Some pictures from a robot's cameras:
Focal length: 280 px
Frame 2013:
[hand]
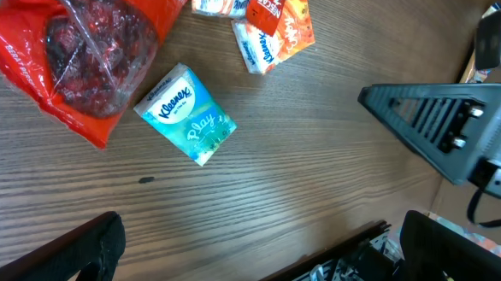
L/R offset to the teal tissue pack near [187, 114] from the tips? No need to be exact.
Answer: left: 6 centimetres
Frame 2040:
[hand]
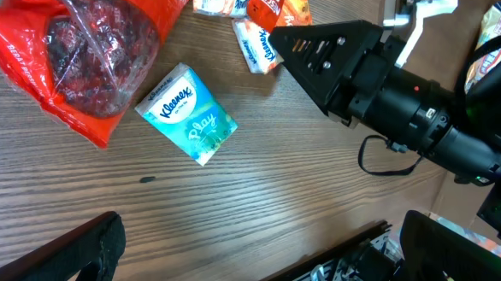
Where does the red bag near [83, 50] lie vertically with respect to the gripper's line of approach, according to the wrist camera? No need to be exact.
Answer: up: 4 centimetres
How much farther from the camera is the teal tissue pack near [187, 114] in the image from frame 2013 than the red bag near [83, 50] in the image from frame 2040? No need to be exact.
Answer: 7 centimetres
